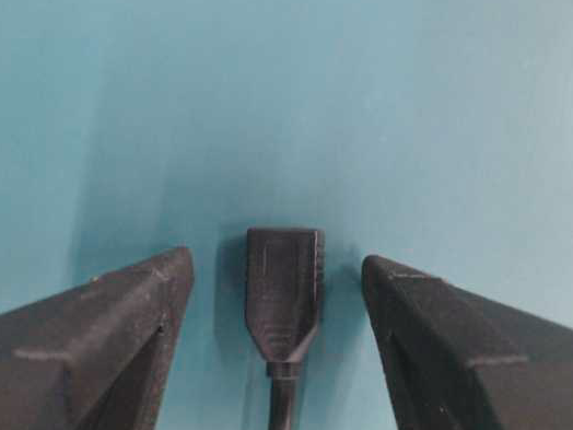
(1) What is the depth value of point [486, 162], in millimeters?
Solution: It's roughly 169 millimeters from the lens.
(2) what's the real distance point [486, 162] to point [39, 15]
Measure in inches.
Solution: It's about 4.4 inches.
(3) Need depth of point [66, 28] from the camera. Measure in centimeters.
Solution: Point [66, 28] sits about 16.3 centimeters away.
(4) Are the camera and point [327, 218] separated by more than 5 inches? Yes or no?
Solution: yes
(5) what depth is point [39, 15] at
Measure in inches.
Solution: I'd estimate 6.4 inches.
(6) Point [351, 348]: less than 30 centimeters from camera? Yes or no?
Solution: yes
